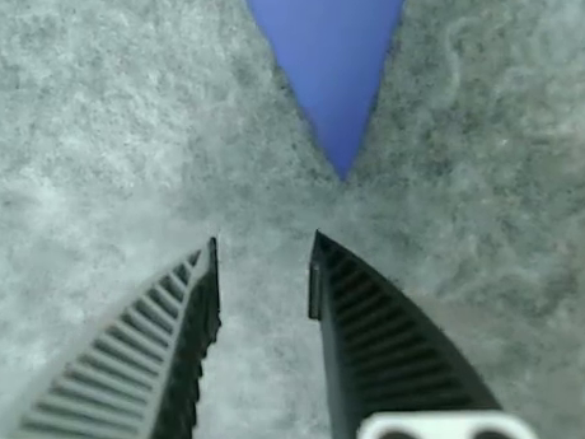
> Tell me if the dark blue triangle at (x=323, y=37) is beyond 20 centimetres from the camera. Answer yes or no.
no
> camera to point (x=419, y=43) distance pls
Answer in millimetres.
132
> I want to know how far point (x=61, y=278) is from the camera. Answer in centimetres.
14
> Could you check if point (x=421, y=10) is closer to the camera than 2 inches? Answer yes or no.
no
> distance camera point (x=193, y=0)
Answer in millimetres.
130
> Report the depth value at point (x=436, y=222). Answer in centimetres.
14
